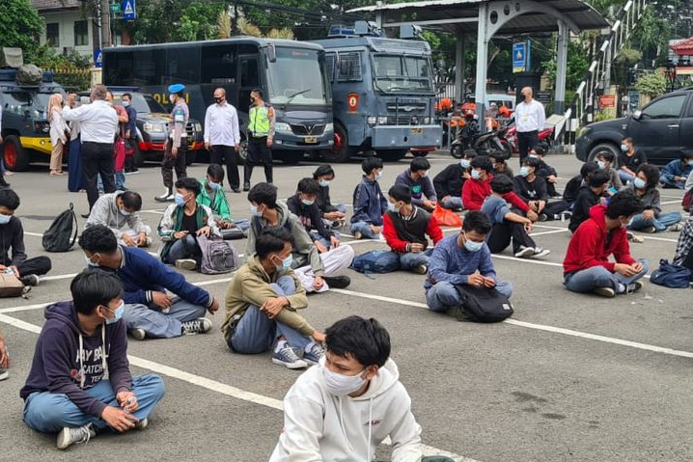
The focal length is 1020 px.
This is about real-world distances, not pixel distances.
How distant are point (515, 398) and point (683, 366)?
64.6 inches

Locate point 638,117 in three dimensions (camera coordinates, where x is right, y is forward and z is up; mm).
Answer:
(5801, 20804, 2252)

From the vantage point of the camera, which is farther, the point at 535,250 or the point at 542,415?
the point at 535,250

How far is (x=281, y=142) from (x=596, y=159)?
10.3 meters

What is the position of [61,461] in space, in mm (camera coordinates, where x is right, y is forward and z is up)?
(-1522, 5295, -1230)

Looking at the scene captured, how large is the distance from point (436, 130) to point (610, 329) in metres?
18.5

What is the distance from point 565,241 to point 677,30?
60.9 meters

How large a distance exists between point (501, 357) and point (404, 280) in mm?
3222

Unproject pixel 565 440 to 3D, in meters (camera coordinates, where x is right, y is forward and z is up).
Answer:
(1.24, 5.82, -1.19)

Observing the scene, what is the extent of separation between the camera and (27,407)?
5660 millimetres

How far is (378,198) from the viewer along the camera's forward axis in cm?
1369

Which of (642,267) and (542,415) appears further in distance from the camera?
(642,267)

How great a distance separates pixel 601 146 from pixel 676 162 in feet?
7.01

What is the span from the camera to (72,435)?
5.44m

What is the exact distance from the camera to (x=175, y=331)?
26.6 ft

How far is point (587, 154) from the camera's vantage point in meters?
22.0

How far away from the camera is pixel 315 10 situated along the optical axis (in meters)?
43.9

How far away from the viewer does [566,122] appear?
31.3 meters

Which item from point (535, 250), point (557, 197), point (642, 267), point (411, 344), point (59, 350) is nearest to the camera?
point (59, 350)

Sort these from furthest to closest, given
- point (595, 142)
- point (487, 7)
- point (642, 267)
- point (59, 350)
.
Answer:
point (487, 7)
point (595, 142)
point (642, 267)
point (59, 350)

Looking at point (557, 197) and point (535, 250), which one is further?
point (557, 197)

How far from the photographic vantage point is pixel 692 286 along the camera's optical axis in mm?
10597

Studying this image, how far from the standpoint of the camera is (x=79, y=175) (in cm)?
1619
